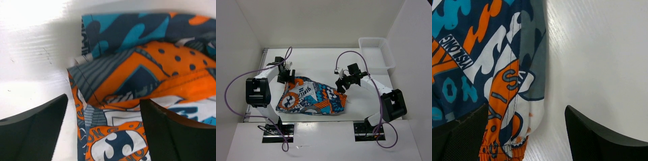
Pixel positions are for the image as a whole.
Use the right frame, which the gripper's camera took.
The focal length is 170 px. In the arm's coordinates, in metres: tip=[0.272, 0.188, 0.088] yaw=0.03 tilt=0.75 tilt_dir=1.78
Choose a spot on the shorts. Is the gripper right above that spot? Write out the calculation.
Shorts: at (469, 51)
Spot straight below the gripper: (529, 101)
Gap right in the picture ≈ -0.079 m
Gap up in the picture ≈ 0.056 m
Picture right, in the arm's axes = (cos(yaw), sin(yaw)) = (cos(0.03), sin(0.03)) = (1.000, 0.030)
Picture up, in the arm's axes = (-sin(yaw), cos(yaw)) = (-0.030, 1.000)
Move = gap right × picture right + gap up × picture up = -0.079 × (1.000, 0.030) + 0.056 × (-0.030, 1.000) = (-0.081, 0.054) m
Goal = tip + move = (0.272, 0.188) + (-0.081, 0.054) = (0.191, 0.242) m
Length of the move = √((-0.081)² + 0.054²) = 0.097 m
Lined up (within 0.02 m)? 0.097 ≥ 0.02, so no
